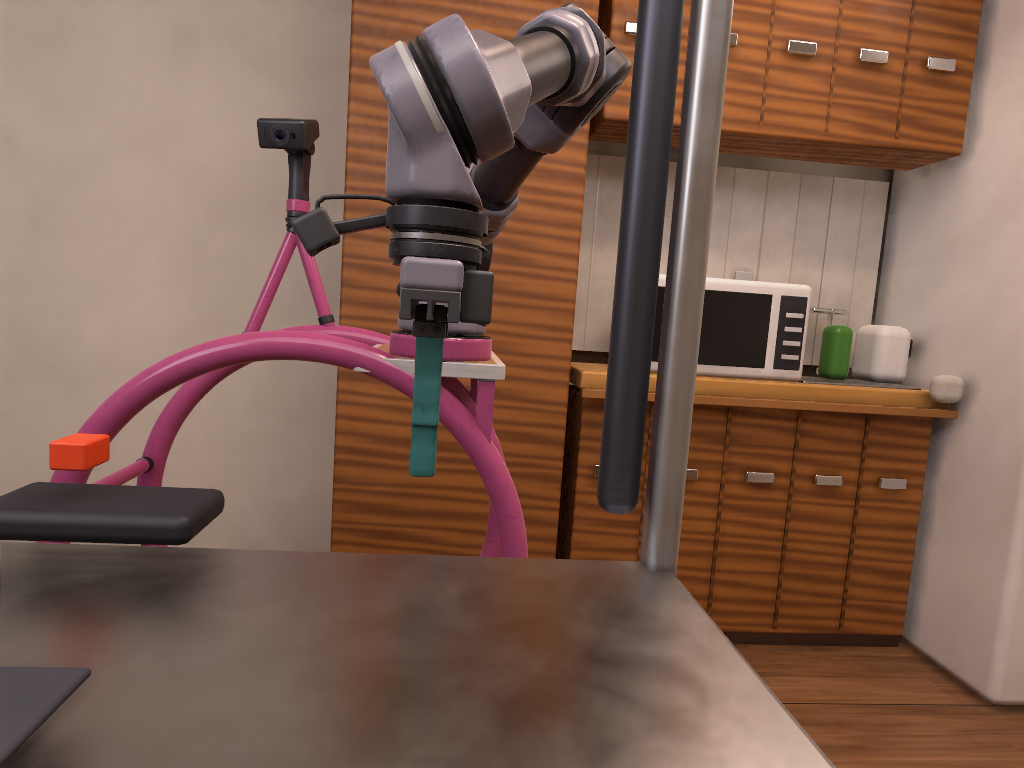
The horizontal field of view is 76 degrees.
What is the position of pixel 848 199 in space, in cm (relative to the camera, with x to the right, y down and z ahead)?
(129.0, -70.7, 249.6)

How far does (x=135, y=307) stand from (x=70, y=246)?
0.301 m

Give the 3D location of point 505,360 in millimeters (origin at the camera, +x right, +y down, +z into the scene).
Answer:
(-20, -73, 2023)

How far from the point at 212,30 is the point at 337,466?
1.611 m

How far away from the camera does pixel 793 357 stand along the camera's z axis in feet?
6.939

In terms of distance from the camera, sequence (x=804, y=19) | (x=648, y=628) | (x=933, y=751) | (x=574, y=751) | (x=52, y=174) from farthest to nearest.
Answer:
1. (x=52, y=174)
2. (x=804, y=19)
3. (x=933, y=751)
4. (x=648, y=628)
5. (x=574, y=751)

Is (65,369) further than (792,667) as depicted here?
Yes

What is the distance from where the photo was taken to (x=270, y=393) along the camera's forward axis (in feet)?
8.064

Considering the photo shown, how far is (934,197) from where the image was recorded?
231.6 cm

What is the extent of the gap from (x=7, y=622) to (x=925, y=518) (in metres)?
2.603

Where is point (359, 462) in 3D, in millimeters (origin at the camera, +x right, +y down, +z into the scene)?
(-473, 243, 2018)

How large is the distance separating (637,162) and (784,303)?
1856 millimetres

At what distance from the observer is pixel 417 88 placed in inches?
15.50

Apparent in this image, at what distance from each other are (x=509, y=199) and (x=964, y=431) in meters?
1.921

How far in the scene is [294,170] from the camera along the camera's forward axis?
4.424 ft

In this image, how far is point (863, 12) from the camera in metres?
2.060

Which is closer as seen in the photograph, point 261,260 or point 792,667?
point 792,667

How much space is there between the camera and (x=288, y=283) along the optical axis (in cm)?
241.7

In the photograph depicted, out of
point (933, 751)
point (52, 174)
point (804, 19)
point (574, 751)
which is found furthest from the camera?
point (52, 174)

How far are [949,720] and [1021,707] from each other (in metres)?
0.298

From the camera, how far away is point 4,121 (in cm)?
226.6

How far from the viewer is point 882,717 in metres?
1.879

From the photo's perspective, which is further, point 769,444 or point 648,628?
point 769,444
